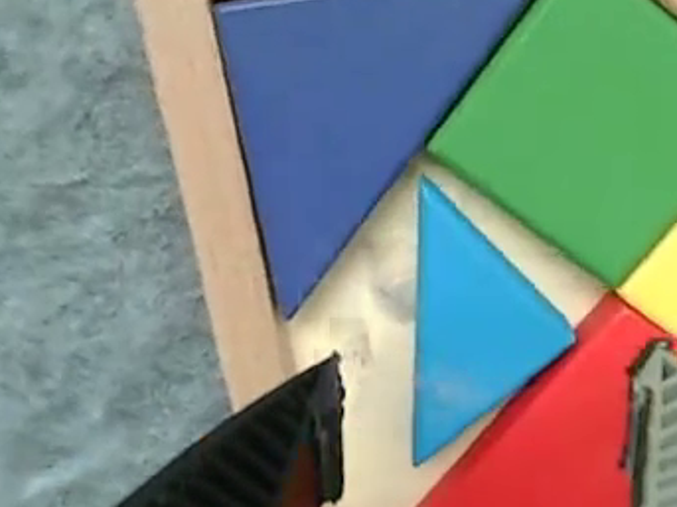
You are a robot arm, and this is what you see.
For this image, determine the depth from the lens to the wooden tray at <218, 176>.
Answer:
approx. 13.3 cm
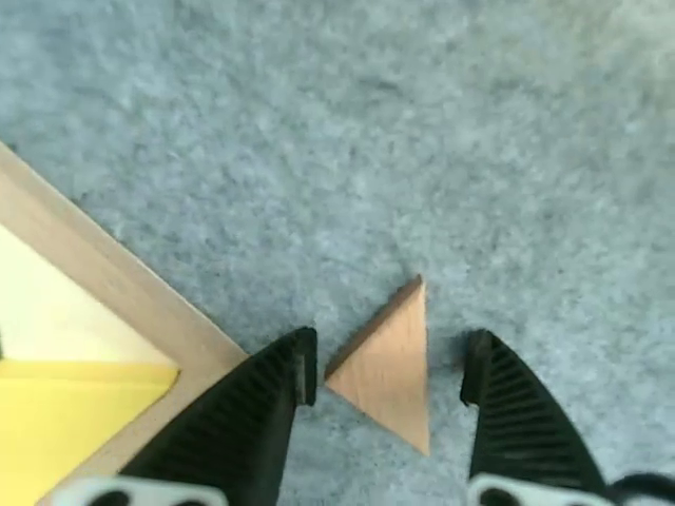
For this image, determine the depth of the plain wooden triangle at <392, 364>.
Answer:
approx. 11.0 cm
